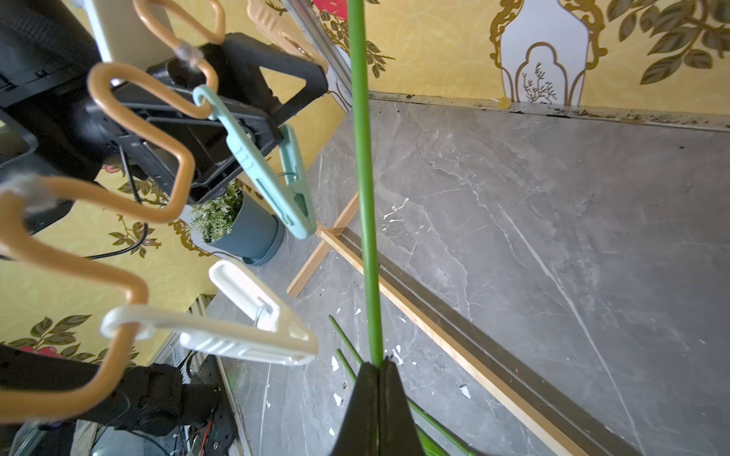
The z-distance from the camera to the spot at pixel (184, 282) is 71.1 cm.
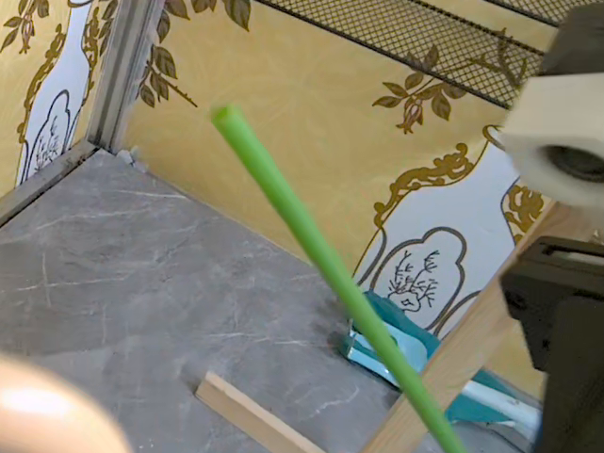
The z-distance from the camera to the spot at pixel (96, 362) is 53.0 cm.
